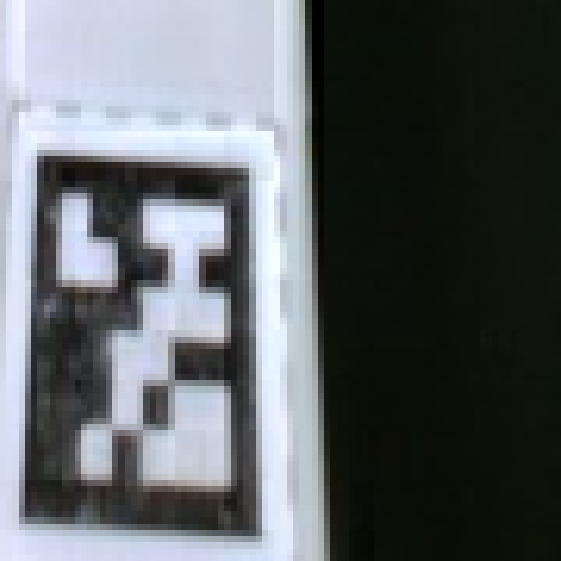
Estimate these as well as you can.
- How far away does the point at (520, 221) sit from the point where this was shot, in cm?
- ~13.0cm
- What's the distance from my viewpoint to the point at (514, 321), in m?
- ~0.126m
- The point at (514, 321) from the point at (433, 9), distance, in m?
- ~0.027m
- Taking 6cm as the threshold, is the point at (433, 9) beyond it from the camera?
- yes
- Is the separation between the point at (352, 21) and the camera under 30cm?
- yes
